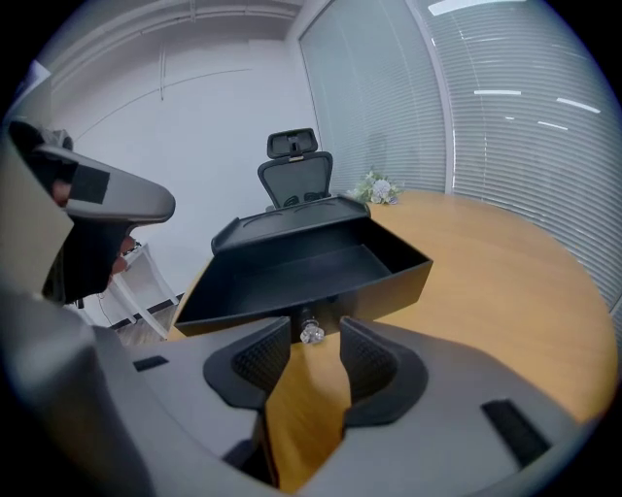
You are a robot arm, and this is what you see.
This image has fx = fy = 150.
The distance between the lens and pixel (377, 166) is 86cm.
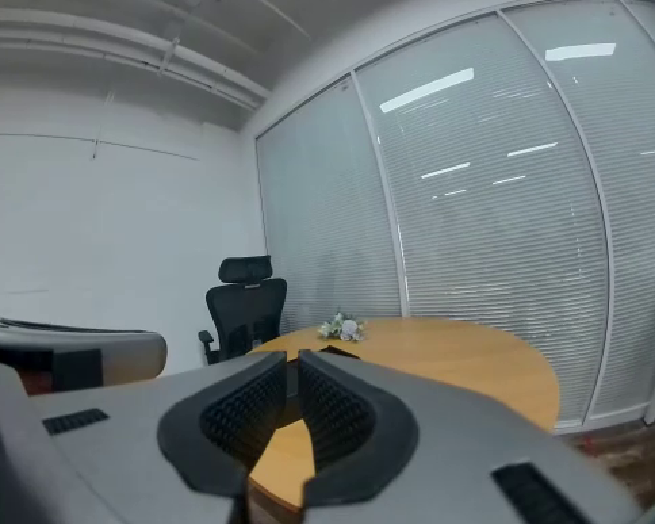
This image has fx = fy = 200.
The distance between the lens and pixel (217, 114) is 166cm.
